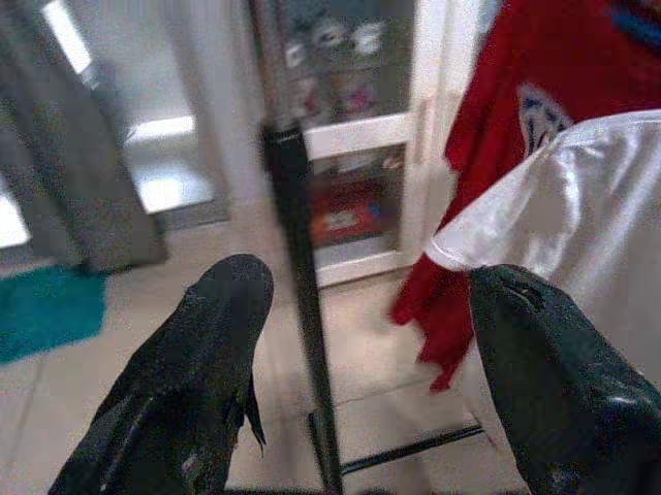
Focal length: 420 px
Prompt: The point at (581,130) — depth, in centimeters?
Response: 32.7 centimeters

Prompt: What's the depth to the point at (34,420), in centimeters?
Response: 87.2 centimeters

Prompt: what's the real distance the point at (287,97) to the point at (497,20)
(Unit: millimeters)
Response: 355 millimeters

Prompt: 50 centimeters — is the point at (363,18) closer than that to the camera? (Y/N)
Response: N

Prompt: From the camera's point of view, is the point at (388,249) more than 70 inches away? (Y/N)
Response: N

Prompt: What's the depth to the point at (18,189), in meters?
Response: 0.905 meters

